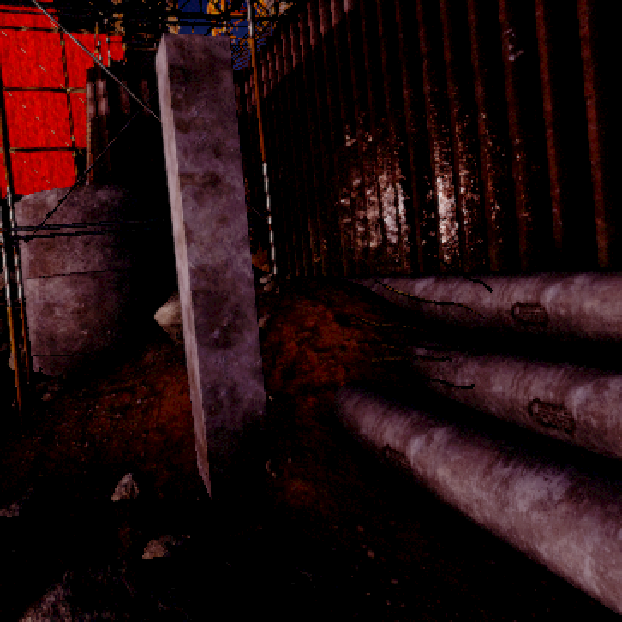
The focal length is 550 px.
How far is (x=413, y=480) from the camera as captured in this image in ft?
14.4

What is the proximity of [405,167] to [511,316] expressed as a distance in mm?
3585

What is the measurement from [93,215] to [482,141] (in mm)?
7070

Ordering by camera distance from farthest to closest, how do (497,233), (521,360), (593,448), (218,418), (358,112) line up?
(358,112) > (497,233) > (218,418) > (521,360) > (593,448)

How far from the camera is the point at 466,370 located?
206 inches

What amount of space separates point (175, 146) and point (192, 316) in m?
1.52

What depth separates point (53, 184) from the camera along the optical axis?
118 ft

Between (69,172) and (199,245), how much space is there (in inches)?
1421

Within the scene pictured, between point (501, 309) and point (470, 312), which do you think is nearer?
point (501, 309)

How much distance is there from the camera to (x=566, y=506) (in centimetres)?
304

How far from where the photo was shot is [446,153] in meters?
7.23

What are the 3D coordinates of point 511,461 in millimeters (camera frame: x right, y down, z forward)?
(1248, 928, 3512)

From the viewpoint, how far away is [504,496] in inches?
135

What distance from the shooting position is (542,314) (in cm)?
501

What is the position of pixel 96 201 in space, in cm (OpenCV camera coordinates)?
(-399, -206, 1002)

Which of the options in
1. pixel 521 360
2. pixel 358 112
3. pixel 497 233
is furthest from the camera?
pixel 358 112

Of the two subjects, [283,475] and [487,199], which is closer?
[283,475]

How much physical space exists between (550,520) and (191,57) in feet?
14.7

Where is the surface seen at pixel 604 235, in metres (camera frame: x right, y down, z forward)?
(2.73, -0.72, 5.13)

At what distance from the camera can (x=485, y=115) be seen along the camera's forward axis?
6.34 m

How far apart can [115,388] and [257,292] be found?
2839 mm

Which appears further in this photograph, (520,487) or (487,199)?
(487,199)

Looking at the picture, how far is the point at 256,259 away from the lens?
14.8m
